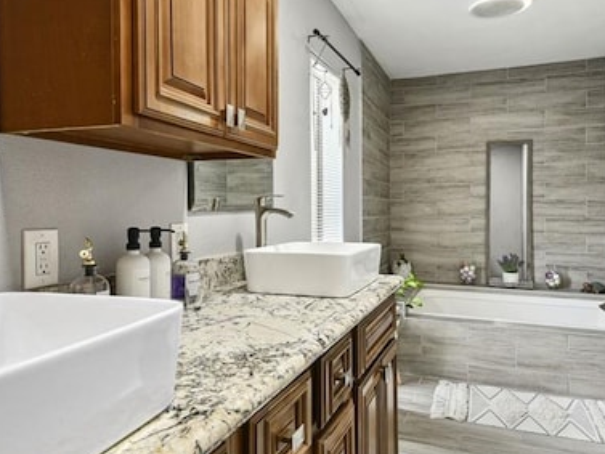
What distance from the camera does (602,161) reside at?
4.07 metres

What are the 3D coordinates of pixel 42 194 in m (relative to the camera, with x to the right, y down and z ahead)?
(-0.57, -0.07, 1.09)

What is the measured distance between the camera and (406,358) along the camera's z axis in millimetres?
3473

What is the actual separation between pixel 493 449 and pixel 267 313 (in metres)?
1.77

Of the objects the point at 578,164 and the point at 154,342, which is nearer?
the point at 154,342

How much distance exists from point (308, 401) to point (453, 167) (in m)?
3.89

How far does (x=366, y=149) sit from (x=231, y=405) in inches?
128

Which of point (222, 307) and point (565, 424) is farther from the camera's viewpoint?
point (565, 424)

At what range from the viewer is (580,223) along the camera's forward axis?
4.16 metres

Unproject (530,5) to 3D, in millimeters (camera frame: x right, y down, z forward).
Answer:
(1410, -1373, 2943)

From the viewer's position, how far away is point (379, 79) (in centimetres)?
428

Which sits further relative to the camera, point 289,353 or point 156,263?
point 156,263

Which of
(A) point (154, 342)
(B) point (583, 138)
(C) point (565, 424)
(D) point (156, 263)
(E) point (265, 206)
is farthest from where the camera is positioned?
(B) point (583, 138)

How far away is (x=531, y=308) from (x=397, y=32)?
2.52 m

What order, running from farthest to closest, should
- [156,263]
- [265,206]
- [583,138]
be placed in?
1. [583,138]
2. [265,206]
3. [156,263]

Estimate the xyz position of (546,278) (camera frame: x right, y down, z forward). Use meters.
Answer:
(2.11, 0.44, 4.23)

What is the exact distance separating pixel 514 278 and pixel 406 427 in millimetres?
2151

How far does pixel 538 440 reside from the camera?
2554 millimetres

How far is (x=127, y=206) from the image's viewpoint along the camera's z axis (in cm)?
134

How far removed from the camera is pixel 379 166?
4305 mm

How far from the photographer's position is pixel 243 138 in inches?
52.3

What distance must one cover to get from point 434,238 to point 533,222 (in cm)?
88

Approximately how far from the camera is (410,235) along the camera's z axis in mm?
4743
